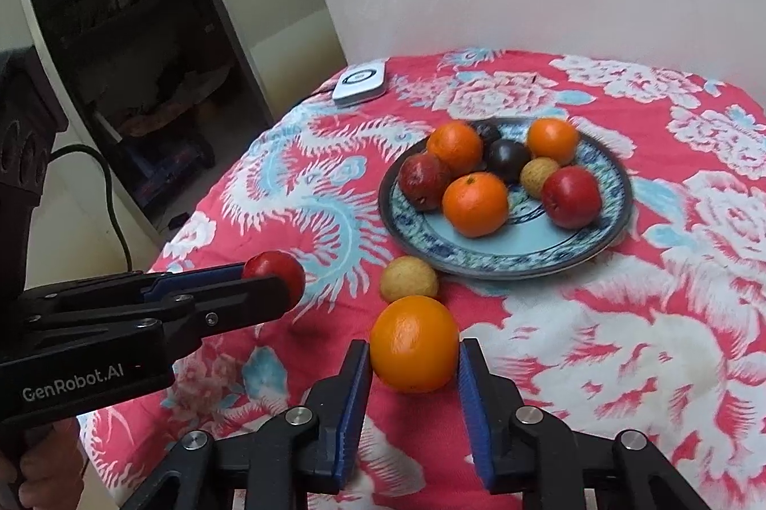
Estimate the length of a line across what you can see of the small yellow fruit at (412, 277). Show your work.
Physical size ≈ 2.5 cm
Edges: (380, 281), (437, 275)
Size in the image = sqrt((437 - 380)^2 + (281 - 275)^2) = 57 px
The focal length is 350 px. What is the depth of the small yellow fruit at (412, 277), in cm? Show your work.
Distance from the camera = focal length * physical size / size in the image = 350 * 2.5 / 57 = 15.4 cm
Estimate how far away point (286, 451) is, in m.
0.064
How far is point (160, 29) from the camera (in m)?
1.913
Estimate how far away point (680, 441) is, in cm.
9.4
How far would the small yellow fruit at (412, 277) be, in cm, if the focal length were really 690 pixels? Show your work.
Distance from the camera = focal length * physical size / size in the image = 690 * 2.5 / 57 = 30.3 cm
